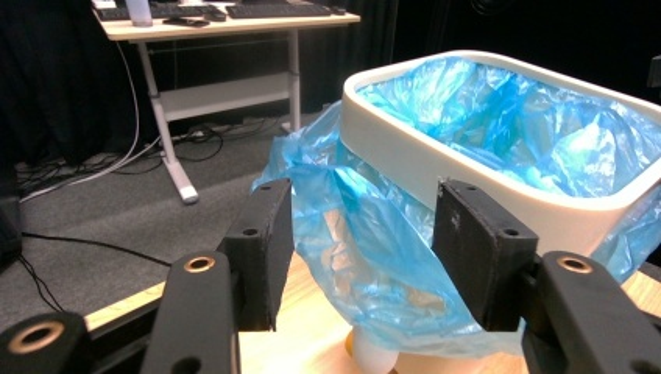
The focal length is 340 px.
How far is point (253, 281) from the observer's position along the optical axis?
0.244 ft

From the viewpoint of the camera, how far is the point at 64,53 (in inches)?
58.61

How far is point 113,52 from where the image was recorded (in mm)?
1577

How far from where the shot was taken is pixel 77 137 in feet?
5.483

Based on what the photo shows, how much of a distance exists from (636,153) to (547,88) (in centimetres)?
10.3

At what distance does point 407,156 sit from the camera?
7.01 inches

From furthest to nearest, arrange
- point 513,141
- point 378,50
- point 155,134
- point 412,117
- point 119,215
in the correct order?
point 378,50
point 155,134
point 119,215
point 513,141
point 412,117

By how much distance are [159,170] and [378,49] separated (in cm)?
172.7

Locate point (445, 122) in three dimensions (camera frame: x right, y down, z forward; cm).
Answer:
(8.9, -5.2, 26.6)

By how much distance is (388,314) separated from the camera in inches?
6.49

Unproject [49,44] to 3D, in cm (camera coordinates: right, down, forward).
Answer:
(-121.3, -61.9, 144.4)

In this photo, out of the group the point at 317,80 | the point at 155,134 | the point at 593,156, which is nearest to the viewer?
the point at 593,156

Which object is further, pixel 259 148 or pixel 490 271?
pixel 259 148

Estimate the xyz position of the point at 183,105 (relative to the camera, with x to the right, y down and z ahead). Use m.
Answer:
(-0.740, -0.415, 1.683)

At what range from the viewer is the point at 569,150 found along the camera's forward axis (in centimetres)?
16.1

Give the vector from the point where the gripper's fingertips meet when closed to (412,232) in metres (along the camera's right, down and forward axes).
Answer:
(0.024, 0.011, 0.026)

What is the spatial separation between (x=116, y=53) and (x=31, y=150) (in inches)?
24.38

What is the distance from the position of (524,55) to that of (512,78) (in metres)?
1.149

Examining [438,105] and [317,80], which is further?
[317,80]

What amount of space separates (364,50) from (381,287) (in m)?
2.489

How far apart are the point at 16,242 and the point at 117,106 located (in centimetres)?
78.1

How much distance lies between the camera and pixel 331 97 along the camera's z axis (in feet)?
8.084

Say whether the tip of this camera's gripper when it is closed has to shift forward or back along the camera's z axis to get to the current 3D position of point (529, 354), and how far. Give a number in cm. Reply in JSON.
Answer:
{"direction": "back", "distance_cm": 4.6}

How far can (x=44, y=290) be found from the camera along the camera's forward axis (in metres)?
1.137

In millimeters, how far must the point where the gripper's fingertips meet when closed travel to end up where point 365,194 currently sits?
48

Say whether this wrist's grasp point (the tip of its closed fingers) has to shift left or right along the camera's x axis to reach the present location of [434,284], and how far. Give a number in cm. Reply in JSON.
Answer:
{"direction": "right", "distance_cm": 3.4}

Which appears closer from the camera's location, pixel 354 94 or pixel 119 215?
pixel 354 94
